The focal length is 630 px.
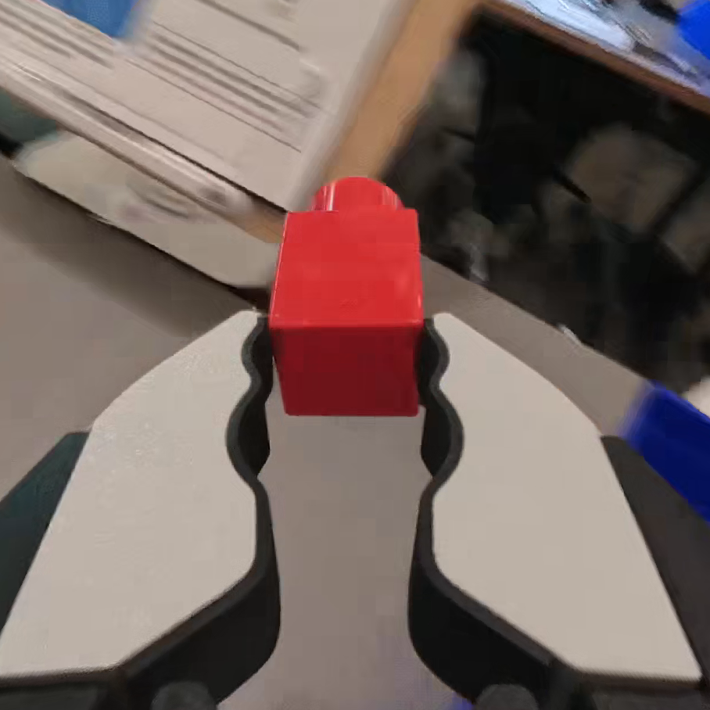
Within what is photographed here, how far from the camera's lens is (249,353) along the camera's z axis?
0.370 ft

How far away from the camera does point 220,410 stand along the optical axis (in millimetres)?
98

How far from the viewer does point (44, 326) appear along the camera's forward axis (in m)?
0.400

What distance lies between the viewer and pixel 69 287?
0.429m

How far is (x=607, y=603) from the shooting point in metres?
0.069

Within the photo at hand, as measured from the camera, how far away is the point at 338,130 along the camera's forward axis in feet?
1.214

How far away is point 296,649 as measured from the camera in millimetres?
310

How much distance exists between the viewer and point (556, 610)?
0.069 meters

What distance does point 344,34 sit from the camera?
36.1 cm
